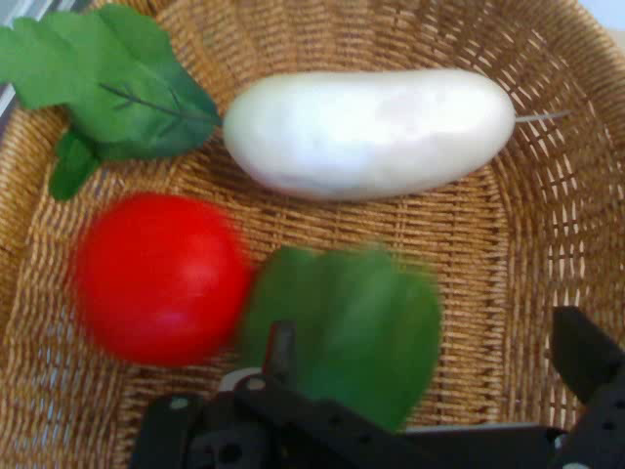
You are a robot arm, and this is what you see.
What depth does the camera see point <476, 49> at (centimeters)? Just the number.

28.2

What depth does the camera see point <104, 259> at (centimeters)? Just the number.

22.1

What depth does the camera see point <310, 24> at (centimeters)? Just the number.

30.0

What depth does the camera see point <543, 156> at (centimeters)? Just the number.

27.6

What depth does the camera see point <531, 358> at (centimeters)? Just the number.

25.9

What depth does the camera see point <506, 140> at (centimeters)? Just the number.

26.4

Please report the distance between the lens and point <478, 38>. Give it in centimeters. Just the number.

27.8

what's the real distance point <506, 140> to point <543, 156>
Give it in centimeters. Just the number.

2.5

